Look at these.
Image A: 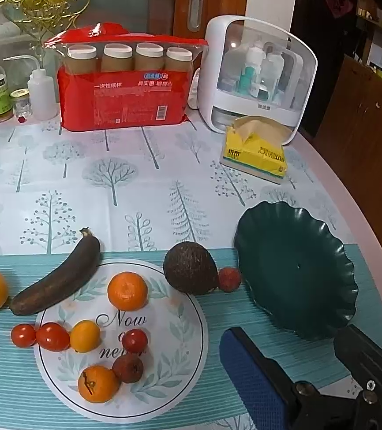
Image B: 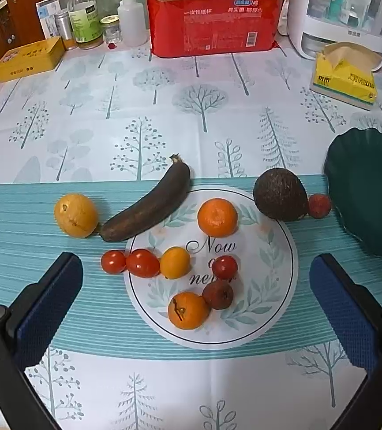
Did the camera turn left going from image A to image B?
yes

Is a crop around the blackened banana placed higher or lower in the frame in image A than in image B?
lower

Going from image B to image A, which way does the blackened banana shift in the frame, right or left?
left

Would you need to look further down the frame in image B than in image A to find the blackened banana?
no

